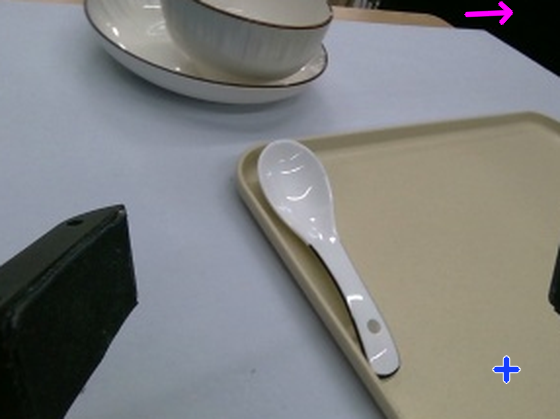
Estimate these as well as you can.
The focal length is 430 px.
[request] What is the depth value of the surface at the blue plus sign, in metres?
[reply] 0.200m
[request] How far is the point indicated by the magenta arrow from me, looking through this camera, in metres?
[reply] 1.131m
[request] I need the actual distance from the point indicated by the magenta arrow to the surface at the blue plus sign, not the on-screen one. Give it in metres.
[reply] 1.235m
